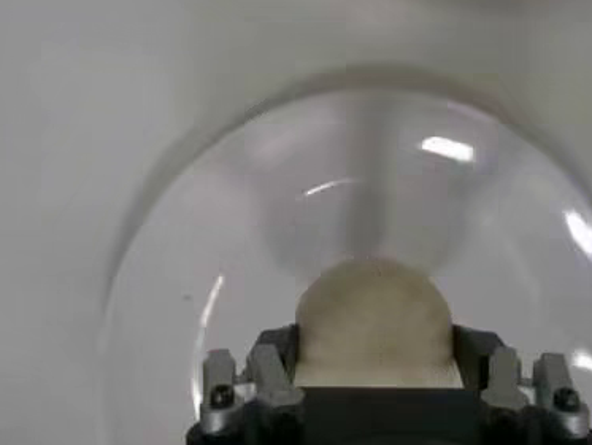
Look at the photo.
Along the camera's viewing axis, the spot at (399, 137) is 0.306 m out.
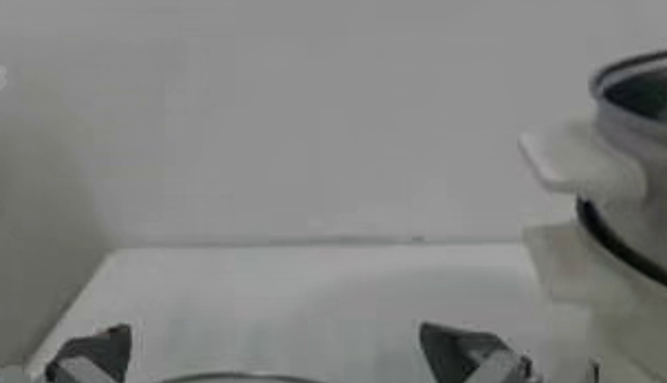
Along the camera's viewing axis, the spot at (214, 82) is 0.699 m out.
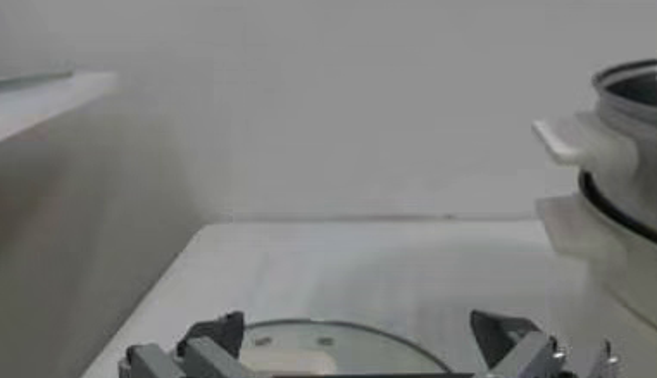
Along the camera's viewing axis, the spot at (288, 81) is 0.685 m out.
